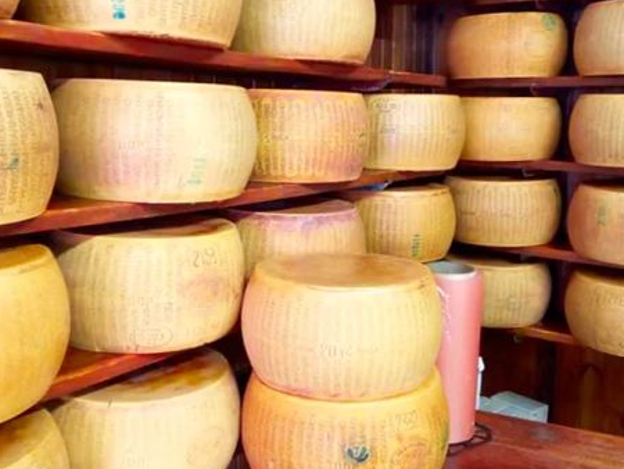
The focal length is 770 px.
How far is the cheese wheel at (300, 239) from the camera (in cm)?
179.5
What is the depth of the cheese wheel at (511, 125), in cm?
255.3
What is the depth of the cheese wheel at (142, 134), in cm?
142.2
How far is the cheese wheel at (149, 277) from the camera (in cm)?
145.2
